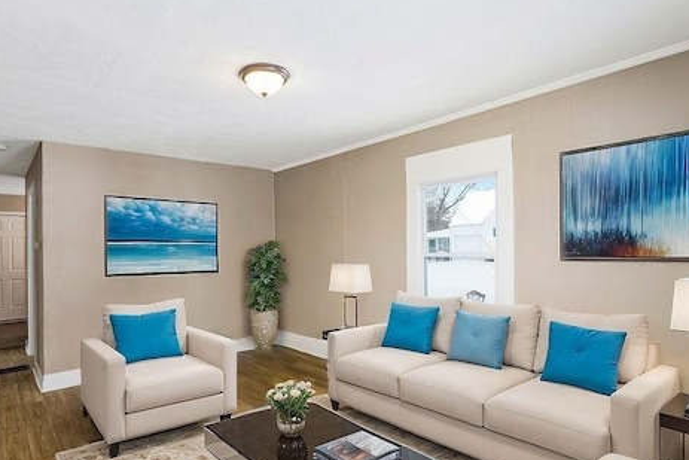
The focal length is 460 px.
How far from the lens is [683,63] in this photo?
3.00 meters

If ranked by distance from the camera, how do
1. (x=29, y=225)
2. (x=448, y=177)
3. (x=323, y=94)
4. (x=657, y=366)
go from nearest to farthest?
1. (x=657, y=366)
2. (x=323, y=94)
3. (x=448, y=177)
4. (x=29, y=225)

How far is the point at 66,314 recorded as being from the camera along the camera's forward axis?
440 cm

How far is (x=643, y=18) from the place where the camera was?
262 cm

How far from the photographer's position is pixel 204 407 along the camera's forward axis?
10.5 feet

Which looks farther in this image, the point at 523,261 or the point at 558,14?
the point at 523,261

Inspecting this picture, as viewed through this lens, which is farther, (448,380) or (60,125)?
(60,125)

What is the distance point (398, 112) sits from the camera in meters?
4.03

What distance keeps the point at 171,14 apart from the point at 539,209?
2.87 m

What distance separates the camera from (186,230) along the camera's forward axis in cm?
541

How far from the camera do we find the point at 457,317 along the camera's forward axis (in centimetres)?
353

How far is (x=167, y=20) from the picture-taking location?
2.31 meters

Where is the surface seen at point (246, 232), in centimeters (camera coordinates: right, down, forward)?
(-133, 5, 603)

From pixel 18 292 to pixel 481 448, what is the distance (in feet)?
27.9

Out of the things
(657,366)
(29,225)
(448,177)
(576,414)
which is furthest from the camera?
(29,225)

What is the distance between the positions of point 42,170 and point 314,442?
3.99 m

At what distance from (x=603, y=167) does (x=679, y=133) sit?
437 mm

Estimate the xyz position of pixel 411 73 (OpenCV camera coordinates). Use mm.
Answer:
(436, -1044, 3173)

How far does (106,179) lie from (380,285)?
10.4 ft

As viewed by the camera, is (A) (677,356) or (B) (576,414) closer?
(B) (576,414)

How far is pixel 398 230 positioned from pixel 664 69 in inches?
93.6

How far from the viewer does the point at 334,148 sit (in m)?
5.28

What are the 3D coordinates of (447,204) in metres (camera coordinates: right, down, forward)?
(0.95, -0.23, 4.40)
